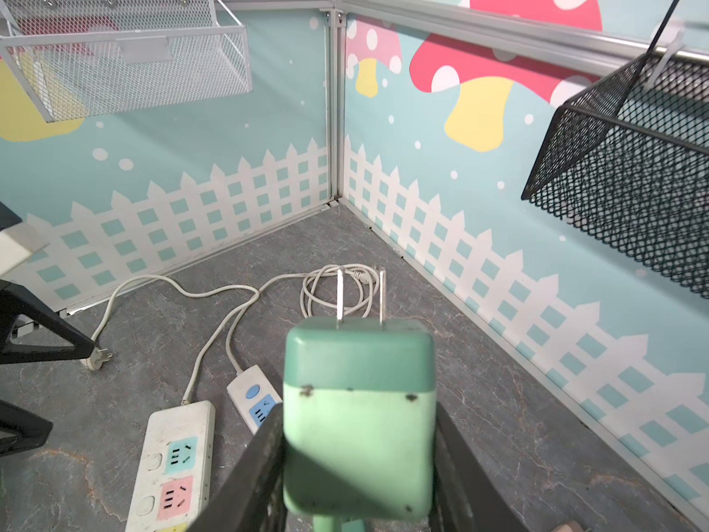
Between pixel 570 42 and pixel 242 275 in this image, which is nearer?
pixel 570 42

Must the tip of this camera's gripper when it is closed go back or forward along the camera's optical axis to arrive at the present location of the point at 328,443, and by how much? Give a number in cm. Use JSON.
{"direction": "back", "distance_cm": 1.8}

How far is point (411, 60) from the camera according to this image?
51.1cm

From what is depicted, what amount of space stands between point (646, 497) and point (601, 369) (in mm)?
151

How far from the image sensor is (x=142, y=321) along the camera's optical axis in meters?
0.547

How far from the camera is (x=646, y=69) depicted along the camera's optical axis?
272 millimetres

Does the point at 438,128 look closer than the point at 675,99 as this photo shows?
No

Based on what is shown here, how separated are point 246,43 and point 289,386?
1.515ft

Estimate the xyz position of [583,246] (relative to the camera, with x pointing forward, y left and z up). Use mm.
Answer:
(406, -317, 26)

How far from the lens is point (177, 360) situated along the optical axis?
0.502 m

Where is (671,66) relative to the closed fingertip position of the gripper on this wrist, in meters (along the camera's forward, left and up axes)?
(0.164, -0.289, 0.217)

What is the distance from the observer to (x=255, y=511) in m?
0.068

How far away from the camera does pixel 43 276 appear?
56.1 cm

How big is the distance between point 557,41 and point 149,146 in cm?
64.3

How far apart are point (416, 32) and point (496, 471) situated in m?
0.639

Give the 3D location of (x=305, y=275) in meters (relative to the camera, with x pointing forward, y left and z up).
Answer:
(0.614, 0.101, -0.017)

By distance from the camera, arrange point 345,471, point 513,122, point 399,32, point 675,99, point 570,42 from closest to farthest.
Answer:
point 345,471, point 675,99, point 570,42, point 513,122, point 399,32

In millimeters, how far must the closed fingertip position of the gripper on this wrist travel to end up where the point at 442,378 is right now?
447

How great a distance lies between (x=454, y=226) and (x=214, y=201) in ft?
1.739

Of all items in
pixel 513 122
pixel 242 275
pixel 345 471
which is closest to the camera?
pixel 345 471

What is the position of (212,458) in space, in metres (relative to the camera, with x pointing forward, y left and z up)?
(0.415, 0.192, -0.243)

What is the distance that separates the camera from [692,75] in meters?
0.254

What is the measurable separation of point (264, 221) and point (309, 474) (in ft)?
2.521

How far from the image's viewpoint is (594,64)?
30.1 cm

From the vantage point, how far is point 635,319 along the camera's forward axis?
39.0cm

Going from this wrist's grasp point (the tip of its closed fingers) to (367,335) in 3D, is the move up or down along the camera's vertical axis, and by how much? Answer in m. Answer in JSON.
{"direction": "up", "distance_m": 0.030}

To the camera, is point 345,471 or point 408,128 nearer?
point 345,471
